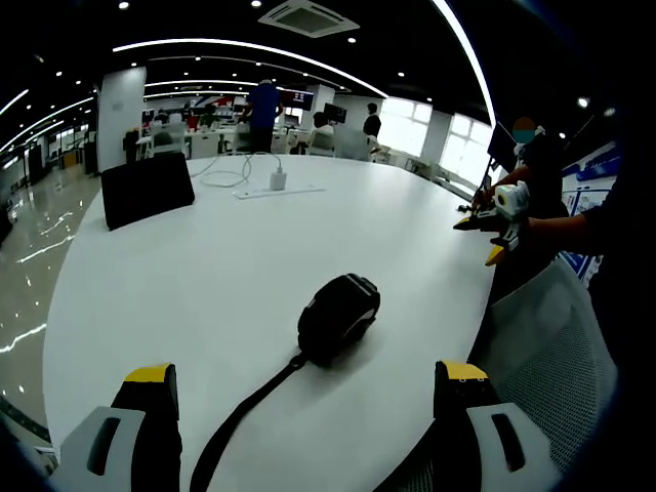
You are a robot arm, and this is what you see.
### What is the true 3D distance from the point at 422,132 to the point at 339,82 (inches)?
About 109.9 in.

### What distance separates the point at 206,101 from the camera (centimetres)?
Around 480.7 cm.

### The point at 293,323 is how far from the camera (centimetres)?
I'd say 25.2 cm.

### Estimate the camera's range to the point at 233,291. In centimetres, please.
The point at 233,291 sits about 27.3 cm away.

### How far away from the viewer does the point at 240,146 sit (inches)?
About 122.1 in from the camera.

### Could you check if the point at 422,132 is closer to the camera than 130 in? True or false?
False.

